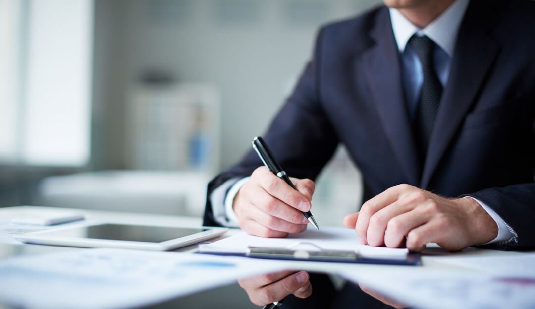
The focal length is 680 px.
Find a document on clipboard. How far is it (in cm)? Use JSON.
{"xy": [311, 248], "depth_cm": 68.7}
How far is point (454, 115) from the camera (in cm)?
99.0
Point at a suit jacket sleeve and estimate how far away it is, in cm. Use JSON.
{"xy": [292, 135], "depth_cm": 115.1}
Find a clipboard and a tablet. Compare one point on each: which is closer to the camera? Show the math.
Clipboard: at (320, 255), depth: about 65.1 cm
Tablet: at (121, 236), depth: about 74.0 cm
Depths: 65.1 < 74.0
Answer: clipboard
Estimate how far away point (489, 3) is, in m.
1.062
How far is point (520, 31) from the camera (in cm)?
101.8
